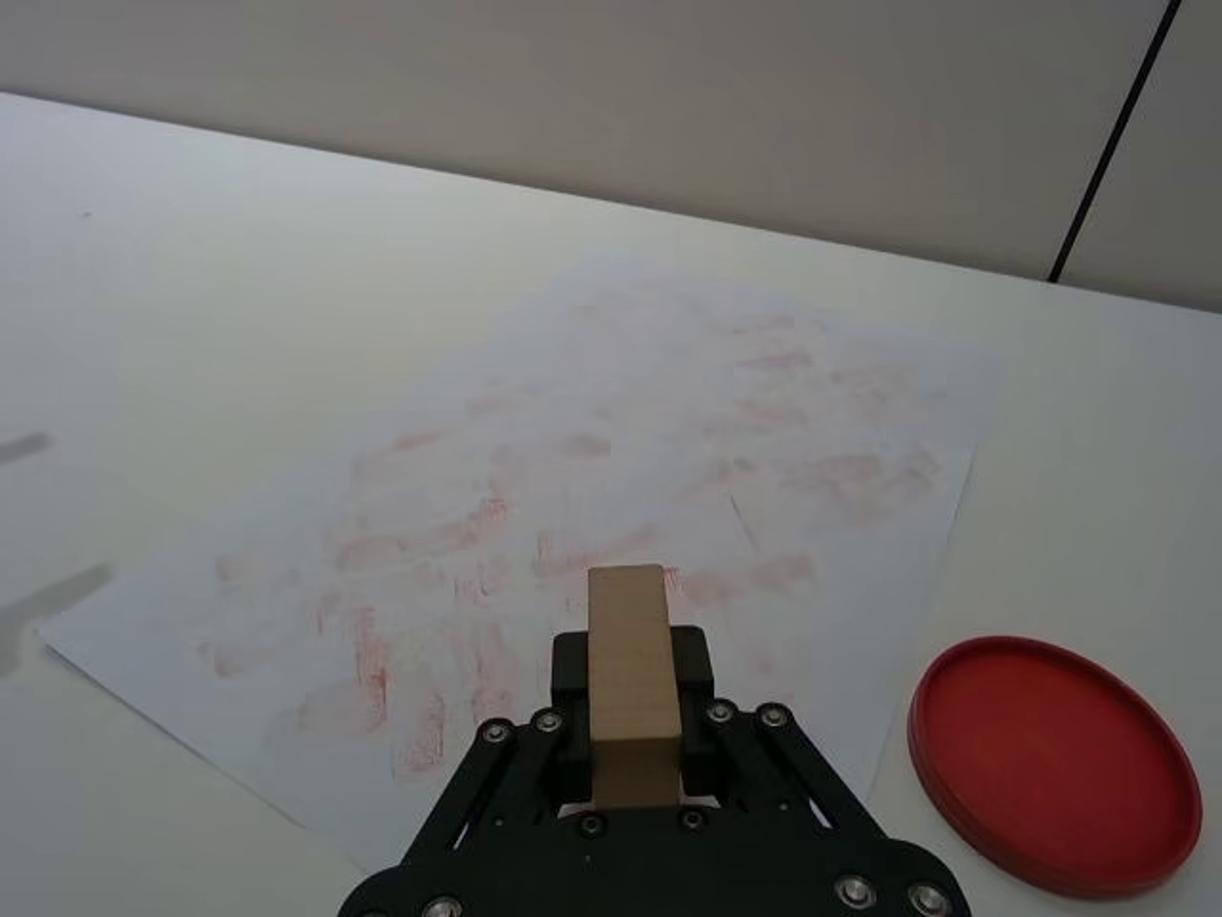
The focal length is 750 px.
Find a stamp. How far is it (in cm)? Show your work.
Pixel: (631, 673)
Edge pixels: (589, 689), (676, 684)
Size in the image = sqrt((676 - 589)**2 + (689 - 684)**2) = 87 px
Real size ~ 1.8 cm
Distance = focal length * real size / size in the image = 750 * 1.8 / 87 = 15.5 cm
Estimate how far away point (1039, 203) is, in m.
0.374
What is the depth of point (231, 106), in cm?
50.3
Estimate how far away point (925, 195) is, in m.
0.391
